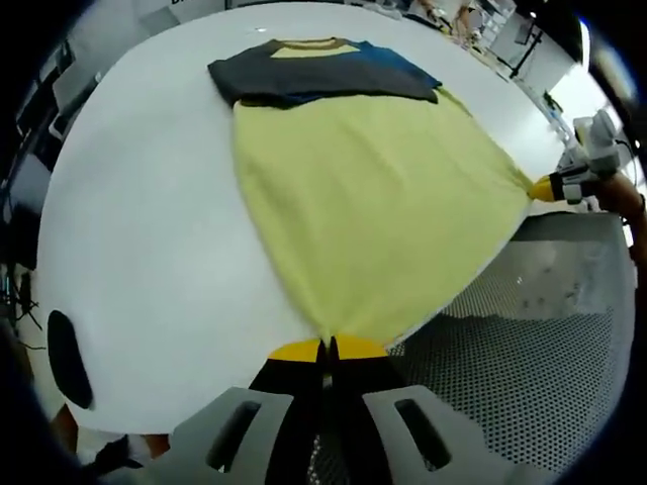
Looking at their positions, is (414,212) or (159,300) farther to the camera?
(414,212)

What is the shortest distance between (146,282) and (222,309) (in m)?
0.068

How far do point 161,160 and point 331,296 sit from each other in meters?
0.191

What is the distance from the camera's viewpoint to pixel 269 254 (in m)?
0.134

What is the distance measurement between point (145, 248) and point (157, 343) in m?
0.071

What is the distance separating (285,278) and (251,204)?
0.057 meters

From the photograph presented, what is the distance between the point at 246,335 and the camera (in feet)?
0.380

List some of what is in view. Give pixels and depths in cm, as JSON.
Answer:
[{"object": "white tabletop", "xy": [152, 232], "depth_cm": 12.3}, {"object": "shirt", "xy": [364, 202], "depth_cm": 15.6}]

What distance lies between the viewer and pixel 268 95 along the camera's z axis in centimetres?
17.5

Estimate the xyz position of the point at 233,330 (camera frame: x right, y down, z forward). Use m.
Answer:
(-0.059, 0.055, 0.115)

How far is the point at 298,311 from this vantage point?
0.413 feet

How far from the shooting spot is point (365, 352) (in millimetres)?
90

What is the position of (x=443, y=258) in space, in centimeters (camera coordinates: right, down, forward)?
(9.2, 1.3, 15.4)

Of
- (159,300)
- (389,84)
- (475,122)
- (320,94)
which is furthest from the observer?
(475,122)

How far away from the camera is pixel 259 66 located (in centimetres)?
19.6

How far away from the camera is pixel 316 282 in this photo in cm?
13.3

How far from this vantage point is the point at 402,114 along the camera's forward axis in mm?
204

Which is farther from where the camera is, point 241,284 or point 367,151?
point 367,151
